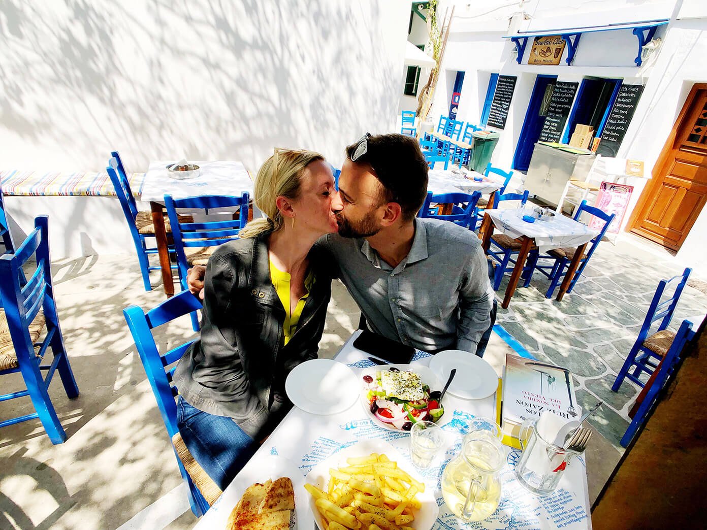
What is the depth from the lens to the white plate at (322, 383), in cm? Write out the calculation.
Opposite edges: (285, 387), (360, 387)
Actual span across the view ~ 29.0 cm
Span in the image = 360 - 285 = 75 px
Focal length ~ 350 px
Distance from the camera = focal length * actual span / span in the image = 350 * 29.0 / 75 = 135.3 cm
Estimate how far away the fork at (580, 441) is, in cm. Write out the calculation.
Opposite edges: (587, 428), (573, 451)
Actual span across the view ~ 8.1 cm
Span in the image = sqrt((587 - 573)**2 + (451 - 428)**2) = 27 px
Distance from the camera = focal length * actual span / span in the image = 350 * 8.1 / 27 = 105.0 cm
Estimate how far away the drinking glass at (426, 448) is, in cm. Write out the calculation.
Opposite edges: (425, 421), (425, 469)
Actual span across the view ~ 15.6 cm
Span in the image = 469 - 421 = 48 px
Distance from the camera = focal length * actual span / span in the image = 350 * 15.6 / 48 = 113.8 cm
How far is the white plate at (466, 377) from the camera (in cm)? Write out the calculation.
Opposite edges: (429, 363), (497, 388)
Actual span across the view ~ 31.0 cm
Span in the image = sqrt((497 - 429)**2 + (388 - 363)**2) = 72 px
Distance from the camera = focal length * actual span / span in the image = 350 * 31.0 / 72 = 150.7 cm
